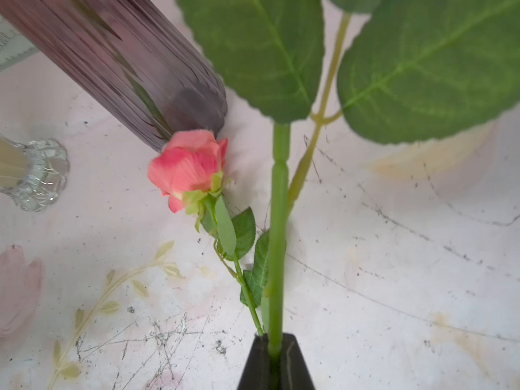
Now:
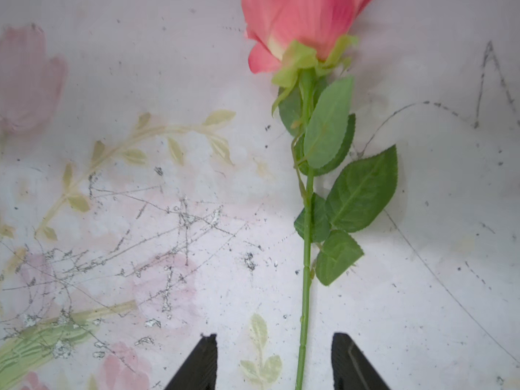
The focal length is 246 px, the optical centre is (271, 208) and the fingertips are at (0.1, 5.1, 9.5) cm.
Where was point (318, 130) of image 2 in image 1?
[223, 230]
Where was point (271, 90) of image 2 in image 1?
[192, 216]
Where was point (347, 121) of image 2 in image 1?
[233, 219]
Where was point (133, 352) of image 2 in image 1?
out of view
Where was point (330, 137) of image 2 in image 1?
[229, 232]
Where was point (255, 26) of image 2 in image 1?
[163, 188]
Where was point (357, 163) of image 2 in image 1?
[262, 236]
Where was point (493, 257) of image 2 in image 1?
[373, 256]
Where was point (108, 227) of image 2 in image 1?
[100, 380]
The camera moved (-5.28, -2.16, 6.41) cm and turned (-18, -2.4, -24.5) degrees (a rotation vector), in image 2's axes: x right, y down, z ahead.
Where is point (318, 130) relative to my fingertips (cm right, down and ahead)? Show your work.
Match in image 1: (223, 230)
Lens distortion: small
Without the rotation = (223, 230) rotated by (18, 2.4, 24.5) degrees = (244, 134)
Shift in x = 244 - 318 = -74 px
Pixels from centre = 244 - 271 = -27 px
Depth = (focal length * move right - pixels from centre * move ahead) / shift = (246 * (-5.28) - (-27) * 6.41) / (-74) = (-1298.88 - (-173.07)) / (-74) = -1125.81 / (-74) = 15.2 cm
Right of the camera ≈ 2.9 cm
Down from the camera ≈ -4.5 cm
Offset = (right, down, depth) - fingertips = (2.9, -4.5, 15.2) - (0.1, 5.1, 9.5) = (2.8, -9.6, 5.7) cm
Is that point where the fingertips would close? no
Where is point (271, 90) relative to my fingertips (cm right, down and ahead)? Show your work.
Match in image 1: (192, 216)
Lens distortion: small
Without the rotation = (192, 216) rotated by (18, 2.4, 24.5) degrees = (219, 106)
Shift in x = 219 - 271 = -52 px
Pixels from centre = 219 - 271 = -52 px
Depth = (focal length * move right - pixels from centre * move ahead) / shift = (246 * (-5.28) - (-52) * 6.41) / (-52) = (-1298.88 - (-333.32)) / (-52) = -965.56 / (-52) = 18.6 cm
Right of the camera ≈ 0.0 cm
Down from the camera ≈ -8.3 cm
Offset = (right, down, depth) - fingertips = (0.0, -8.3, 18.6) - (0.1, 5.1, 9.5) = (-0.1, -13.4, 9.1) cm
Is that point where the fingertips would close? no
